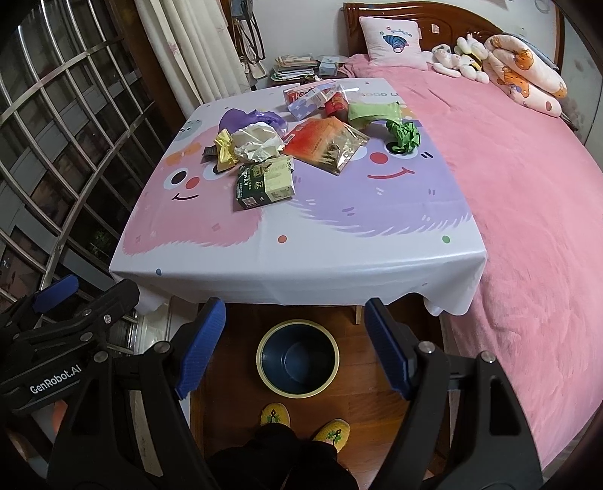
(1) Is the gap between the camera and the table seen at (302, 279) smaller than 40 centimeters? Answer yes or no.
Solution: Yes
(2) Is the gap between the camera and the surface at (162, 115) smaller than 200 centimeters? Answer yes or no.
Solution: Yes
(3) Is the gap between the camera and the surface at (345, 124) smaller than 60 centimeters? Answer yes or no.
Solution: Yes
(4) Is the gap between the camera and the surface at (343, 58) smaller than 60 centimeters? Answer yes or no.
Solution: No
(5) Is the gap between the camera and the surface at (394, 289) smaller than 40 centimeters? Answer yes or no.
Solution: Yes
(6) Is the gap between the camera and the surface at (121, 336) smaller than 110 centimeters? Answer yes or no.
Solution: Yes
